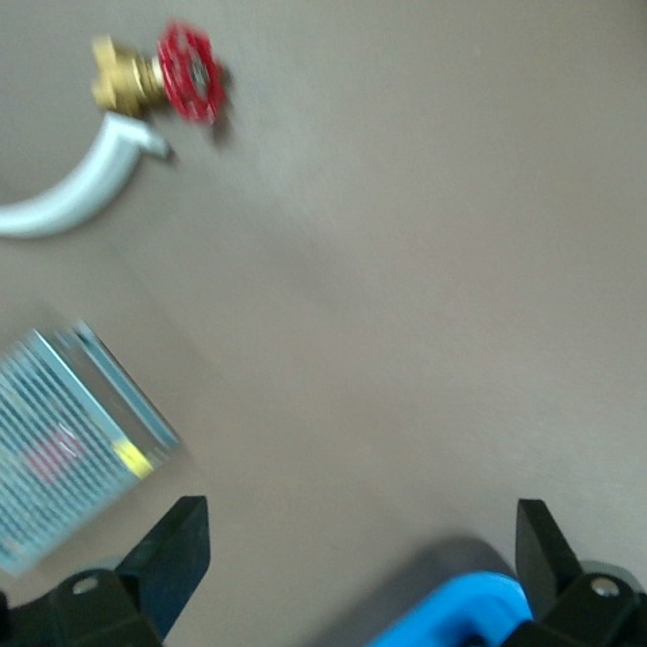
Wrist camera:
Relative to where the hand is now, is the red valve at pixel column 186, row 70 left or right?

It's left for the red valve at pixel column 186, row 70.

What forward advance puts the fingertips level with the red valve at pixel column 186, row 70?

It's 5.5 in.

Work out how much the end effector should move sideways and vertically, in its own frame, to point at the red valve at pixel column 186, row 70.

You'd move 4.1 in to the left and 7.6 in up.

